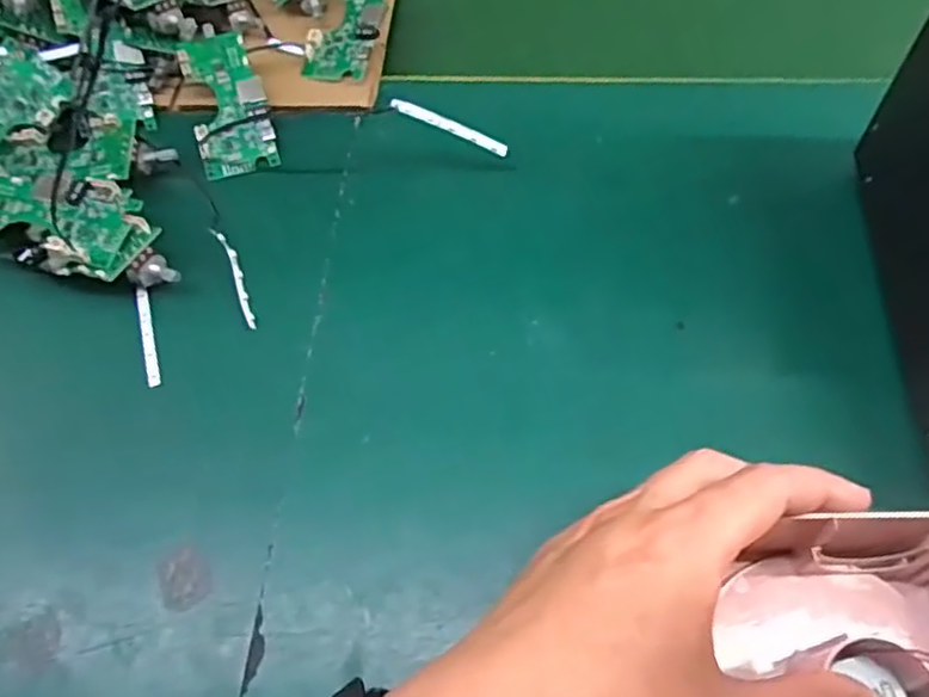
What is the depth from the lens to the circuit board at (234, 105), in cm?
41.7
